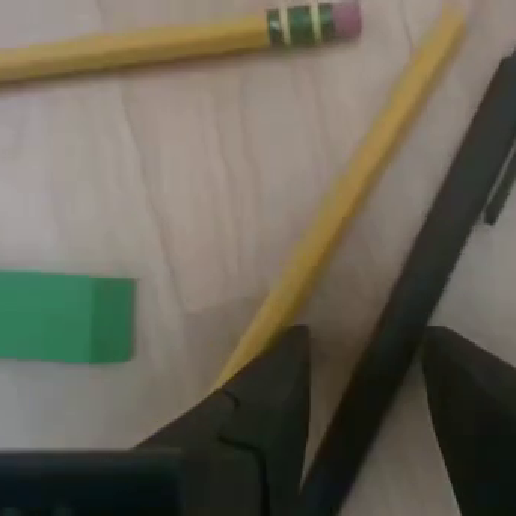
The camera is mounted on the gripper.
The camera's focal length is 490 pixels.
Question: To slide the black pen at x=506, y=122 toward the centre of the photo, which side of it should you push on, left or right?
(A) left
(B) right
Answer: B

Question: In an unmirrored copy of the camera image, which side of the pencil at x=302, y=24 would the block at x=0, y=314 appear on: left or right?
(A) right
(B) left
Answer: B

Question: If the pencil at x=302, y=24 and the block at x=0, y=314 got mixed up and traded places, where would the block at x=0, y=314 sit relative to the pencil at x=302, y=24 afterward, right or left?
(A) right
(B) left
Answer: A

Question: Ranked by vertical place in the image, with rank 1 nearest the top edge, which of the black pen at x=506, y=122 or the block at x=0, y=314 has the higher-numbered rank?
(A) the black pen
(B) the block
Answer: B

